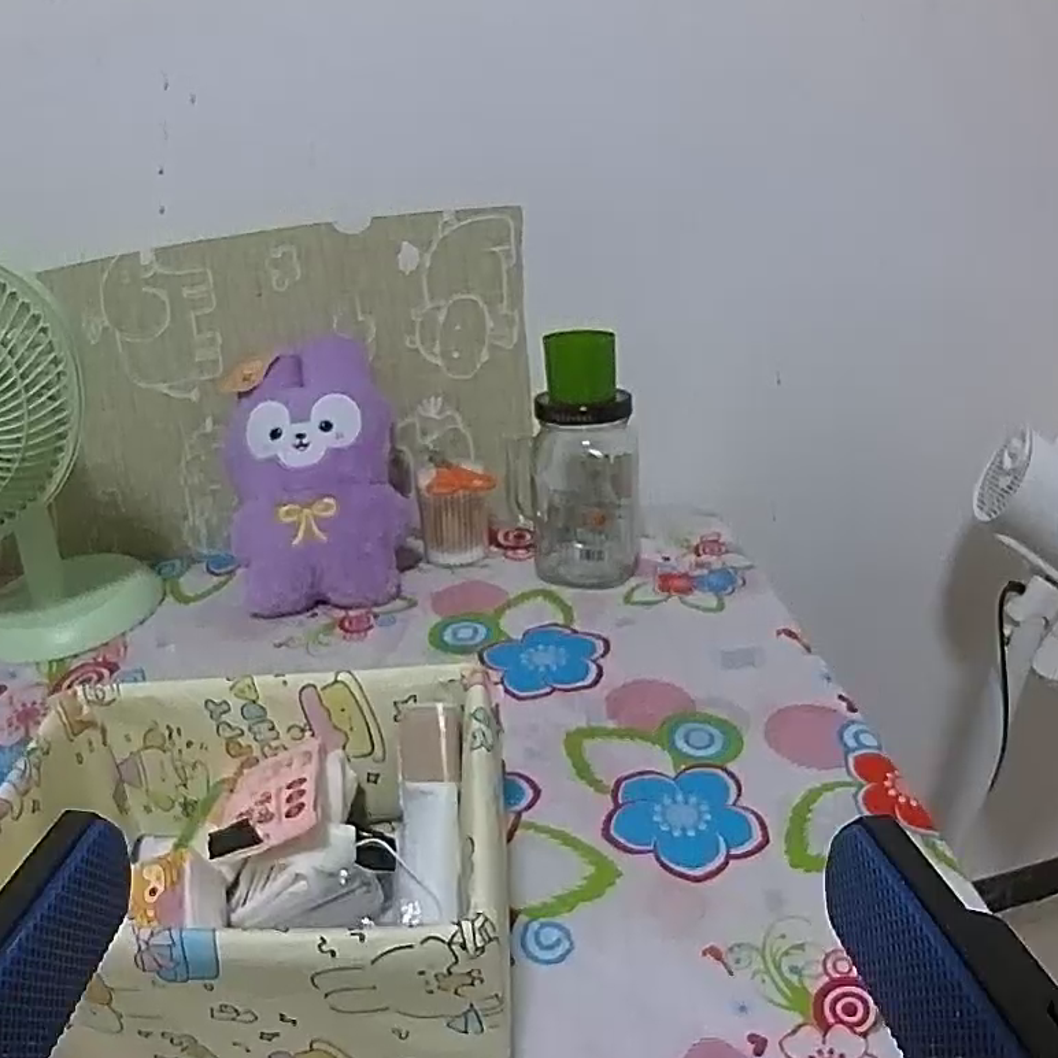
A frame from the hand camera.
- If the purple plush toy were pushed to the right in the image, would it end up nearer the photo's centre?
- Yes
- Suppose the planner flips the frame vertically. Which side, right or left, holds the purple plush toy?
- Left
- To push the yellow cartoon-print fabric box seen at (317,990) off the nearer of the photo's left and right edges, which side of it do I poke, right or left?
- Right
